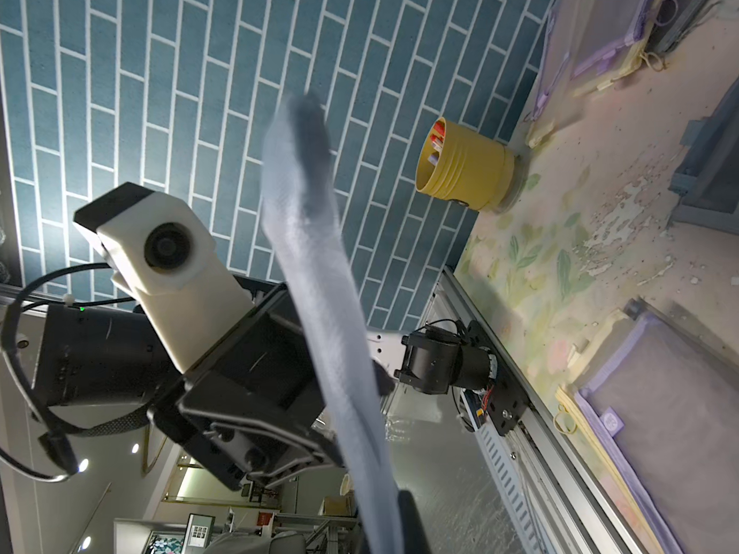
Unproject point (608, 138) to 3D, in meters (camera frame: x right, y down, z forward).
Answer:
(0.297, -0.159, 0.444)

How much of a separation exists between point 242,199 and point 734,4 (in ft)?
2.303

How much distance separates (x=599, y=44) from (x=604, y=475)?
0.465m

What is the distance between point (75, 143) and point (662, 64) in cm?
85.4

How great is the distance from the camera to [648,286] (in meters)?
0.351

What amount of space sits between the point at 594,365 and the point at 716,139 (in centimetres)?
22.3

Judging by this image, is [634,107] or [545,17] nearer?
[634,107]

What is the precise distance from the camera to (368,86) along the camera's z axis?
659 millimetres

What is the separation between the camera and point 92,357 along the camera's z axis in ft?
0.649

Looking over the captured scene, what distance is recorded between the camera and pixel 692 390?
0.942 feet

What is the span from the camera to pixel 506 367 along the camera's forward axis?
0.515m

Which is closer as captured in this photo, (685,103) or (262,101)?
(685,103)

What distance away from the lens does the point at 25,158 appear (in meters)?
0.642

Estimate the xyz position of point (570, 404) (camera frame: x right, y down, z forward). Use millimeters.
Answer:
(224, 133, 386)

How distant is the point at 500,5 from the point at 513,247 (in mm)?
390

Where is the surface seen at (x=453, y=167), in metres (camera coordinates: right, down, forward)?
(0.133, -0.157, 0.568)

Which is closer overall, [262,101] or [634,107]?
[634,107]

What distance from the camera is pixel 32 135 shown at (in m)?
0.630

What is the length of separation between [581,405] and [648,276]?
0.460ft

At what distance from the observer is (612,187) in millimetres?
422

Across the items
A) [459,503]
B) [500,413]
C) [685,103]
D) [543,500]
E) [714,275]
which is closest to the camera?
[714,275]

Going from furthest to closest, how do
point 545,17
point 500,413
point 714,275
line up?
point 545,17
point 500,413
point 714,275

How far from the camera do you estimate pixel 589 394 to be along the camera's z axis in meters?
0.370
